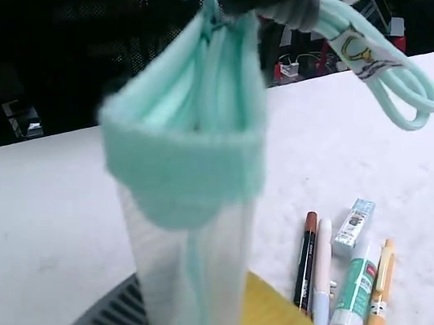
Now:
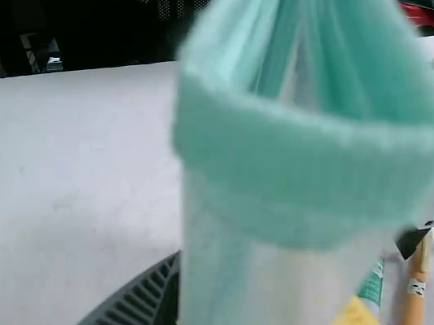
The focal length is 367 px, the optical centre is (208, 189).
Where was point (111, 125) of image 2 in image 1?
[92, 181]
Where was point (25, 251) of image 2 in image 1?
[15, 318]
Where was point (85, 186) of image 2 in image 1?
[70, 244]
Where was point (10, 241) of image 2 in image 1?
[0, 310]
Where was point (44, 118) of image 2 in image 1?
[26, 183]
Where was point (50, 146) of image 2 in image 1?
[33, 210]
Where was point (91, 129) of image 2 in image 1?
[73, 189]
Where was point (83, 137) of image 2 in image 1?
[65, 197]
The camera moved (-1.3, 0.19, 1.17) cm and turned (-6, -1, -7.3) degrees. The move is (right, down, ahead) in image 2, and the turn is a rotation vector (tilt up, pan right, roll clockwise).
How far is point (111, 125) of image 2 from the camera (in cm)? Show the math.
Match in image 1: (92, 181)
Lens distortion: small
With the camera's turn undone = (92, 181) rotated by (6, 1, 7.3) degrees = (102, 128)
Parallax in x = 102 − 111 = -9 px, too small to triangulate
Depth ≈ 38.5 cm
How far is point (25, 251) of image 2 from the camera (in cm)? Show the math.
Match in image 1: (15, 318)
Lens distortion: small
With the camera's turn undone = (15, 318) rotated by (6, 1, 7.3) degrees = (16, 251)
Parallax in x = 16 − 25 = -9 px, too small to triangulate
Depth ≈ 28.0 cm
